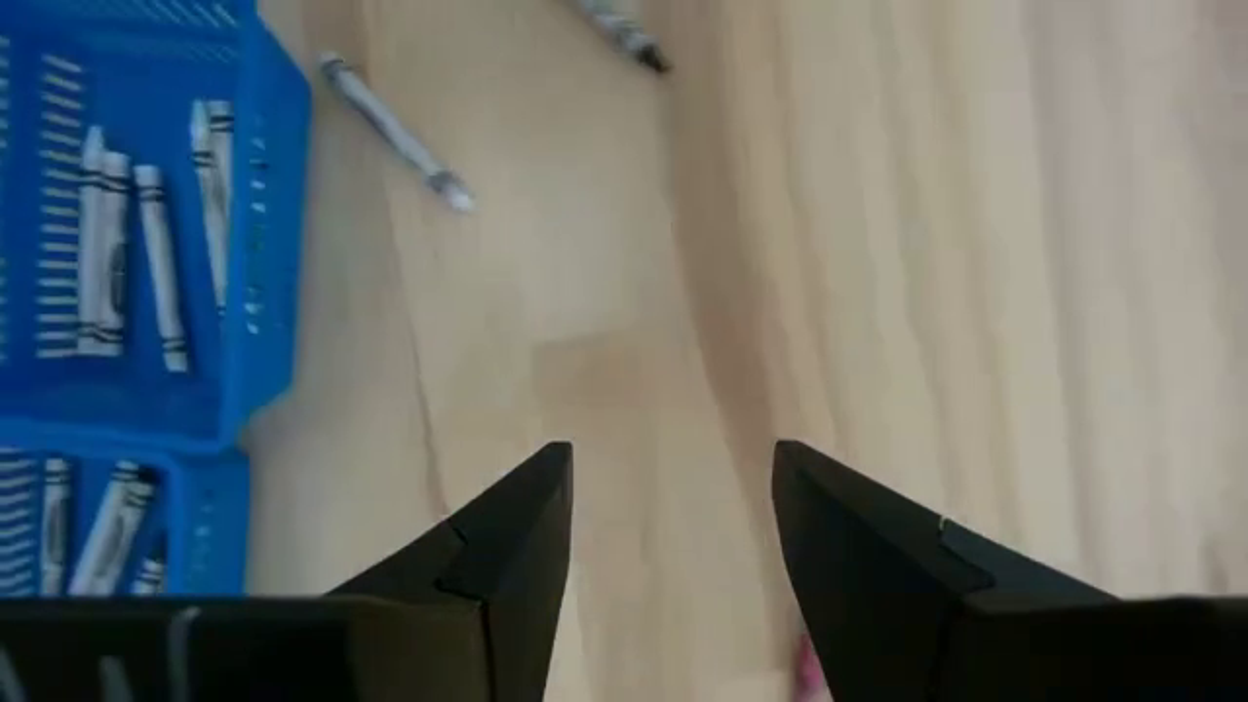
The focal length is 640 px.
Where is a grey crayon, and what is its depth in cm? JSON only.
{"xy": [443, 182], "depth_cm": 24.9}
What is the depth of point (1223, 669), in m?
0.04
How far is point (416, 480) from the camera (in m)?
0.26
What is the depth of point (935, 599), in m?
0.06
